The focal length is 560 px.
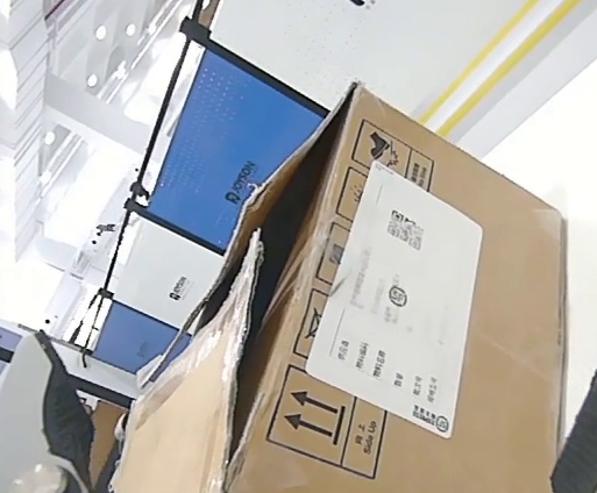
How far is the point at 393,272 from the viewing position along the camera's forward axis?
0.270 meters

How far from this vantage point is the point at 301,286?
248 mm

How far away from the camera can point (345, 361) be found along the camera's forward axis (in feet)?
0.792

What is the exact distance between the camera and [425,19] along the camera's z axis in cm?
225.6

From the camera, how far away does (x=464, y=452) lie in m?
0.244

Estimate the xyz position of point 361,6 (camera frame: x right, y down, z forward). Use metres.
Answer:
(0.244, -0.928, 2.290)

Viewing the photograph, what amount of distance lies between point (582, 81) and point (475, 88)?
77.58 inches

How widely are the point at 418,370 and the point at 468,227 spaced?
93 mm

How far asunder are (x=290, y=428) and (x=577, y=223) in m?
0.231

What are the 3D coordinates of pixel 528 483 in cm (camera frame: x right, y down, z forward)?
(10.9, 11.7, 25.1)

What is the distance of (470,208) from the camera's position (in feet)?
1.024

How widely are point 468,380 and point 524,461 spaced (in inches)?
1.85

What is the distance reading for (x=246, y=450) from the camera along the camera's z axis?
0.211 metres

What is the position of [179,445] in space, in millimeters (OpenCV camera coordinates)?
(-61, 107, 291)

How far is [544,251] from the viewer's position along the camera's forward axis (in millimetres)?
325

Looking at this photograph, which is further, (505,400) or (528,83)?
(528,83)

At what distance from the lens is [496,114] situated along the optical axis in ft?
6.560

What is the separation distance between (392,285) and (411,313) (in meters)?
0.016

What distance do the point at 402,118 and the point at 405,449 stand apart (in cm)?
18.1
